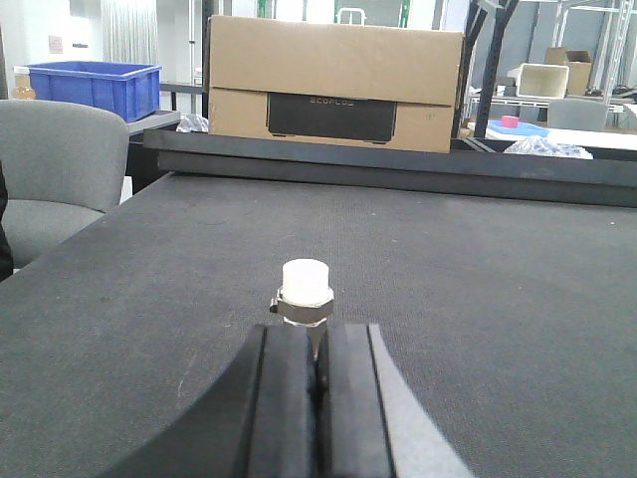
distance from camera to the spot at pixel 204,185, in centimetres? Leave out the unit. 88.3
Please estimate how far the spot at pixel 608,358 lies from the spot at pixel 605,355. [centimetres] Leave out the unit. 0.6
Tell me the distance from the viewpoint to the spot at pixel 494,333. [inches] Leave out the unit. 17.8
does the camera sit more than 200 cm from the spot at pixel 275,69 Nope.
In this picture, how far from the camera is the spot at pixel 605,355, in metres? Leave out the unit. 0.428
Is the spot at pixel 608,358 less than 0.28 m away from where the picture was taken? Nope.
